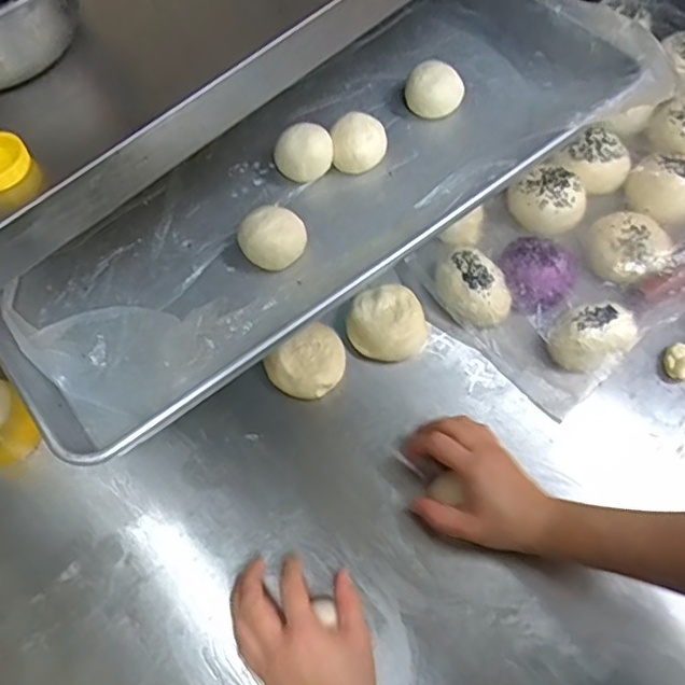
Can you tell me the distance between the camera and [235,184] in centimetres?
56.9

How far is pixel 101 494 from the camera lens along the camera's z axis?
0.558 meters

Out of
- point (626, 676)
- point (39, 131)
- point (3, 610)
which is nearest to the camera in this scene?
point (39, 131)

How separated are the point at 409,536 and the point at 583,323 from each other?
26.1cm

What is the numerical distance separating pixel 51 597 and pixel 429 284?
1.530 feet

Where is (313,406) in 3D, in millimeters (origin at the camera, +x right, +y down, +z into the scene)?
(-29, 65, 604)

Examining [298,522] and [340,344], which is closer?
[298,522]

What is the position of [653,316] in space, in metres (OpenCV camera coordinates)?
(0.298, -0.025, 0.574)

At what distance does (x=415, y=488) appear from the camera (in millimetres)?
563

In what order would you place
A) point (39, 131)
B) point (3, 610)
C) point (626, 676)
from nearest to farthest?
point (39, 131) < point (626, 676) < point (3, 610)

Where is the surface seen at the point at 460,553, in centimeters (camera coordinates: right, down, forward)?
(10.4, 18.5, 52.8)

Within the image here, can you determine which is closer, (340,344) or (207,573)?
(207,573)

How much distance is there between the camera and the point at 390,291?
0.637m

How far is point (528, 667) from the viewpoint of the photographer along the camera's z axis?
48.3 cm

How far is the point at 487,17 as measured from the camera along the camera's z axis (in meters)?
0.647

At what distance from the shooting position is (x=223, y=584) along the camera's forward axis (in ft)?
1.717

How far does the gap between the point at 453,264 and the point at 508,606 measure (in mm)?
327

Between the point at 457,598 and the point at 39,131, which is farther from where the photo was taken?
the point at 457,598

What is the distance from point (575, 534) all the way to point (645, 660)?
5.34 inches

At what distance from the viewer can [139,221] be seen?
21.61 inches

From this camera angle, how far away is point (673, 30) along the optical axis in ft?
2.642

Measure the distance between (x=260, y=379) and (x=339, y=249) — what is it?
0.551ft

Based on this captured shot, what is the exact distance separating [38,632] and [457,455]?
392 mm
